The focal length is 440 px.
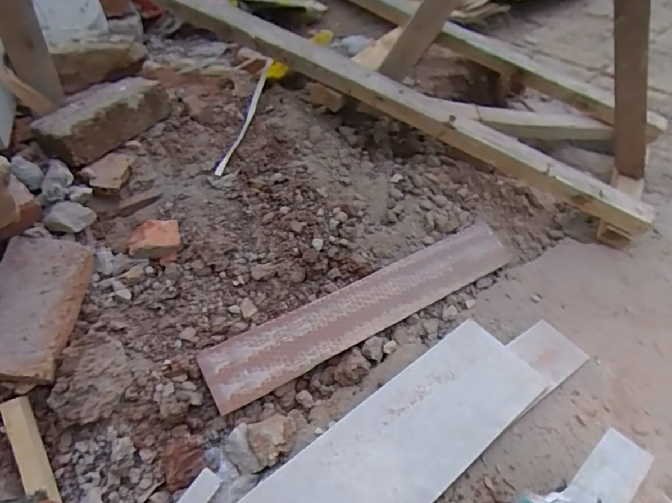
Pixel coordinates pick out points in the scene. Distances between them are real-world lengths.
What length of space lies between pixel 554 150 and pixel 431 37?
19.01 inches

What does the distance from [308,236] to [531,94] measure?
0.894 meters

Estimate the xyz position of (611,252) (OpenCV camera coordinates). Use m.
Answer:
(0.560, 0.002, 0.900)

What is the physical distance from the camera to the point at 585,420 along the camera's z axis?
65.6cm

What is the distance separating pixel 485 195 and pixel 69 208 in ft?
2.579

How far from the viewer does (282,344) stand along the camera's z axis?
0.703 metres

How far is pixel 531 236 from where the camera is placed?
0.955 metres

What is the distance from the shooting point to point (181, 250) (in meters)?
0.752

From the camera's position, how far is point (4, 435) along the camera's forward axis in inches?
22.40

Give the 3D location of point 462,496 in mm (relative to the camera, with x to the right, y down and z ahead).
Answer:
(167, 324, 586)

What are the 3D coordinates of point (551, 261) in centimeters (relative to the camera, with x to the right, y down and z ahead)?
(43.2, 2.1, 88.9)

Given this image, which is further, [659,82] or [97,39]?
[659,82]

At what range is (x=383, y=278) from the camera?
792mm

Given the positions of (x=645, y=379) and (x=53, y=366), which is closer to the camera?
(x=53, y=366)

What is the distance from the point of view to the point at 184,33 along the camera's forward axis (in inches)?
49.94

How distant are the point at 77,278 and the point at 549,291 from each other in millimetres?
792

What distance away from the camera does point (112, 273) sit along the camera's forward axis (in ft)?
2.247

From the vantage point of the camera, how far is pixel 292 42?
2.698ft

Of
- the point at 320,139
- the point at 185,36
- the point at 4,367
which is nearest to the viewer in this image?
the point at 4,367

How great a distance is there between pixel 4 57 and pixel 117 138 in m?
0.234

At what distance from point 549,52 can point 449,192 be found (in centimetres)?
87.9

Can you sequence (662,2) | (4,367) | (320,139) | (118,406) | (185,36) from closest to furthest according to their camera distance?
(4,367) < (118,406) < (320,139) < (185,36) < (662,2)

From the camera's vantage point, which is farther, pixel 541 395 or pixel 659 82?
pixel 659 82
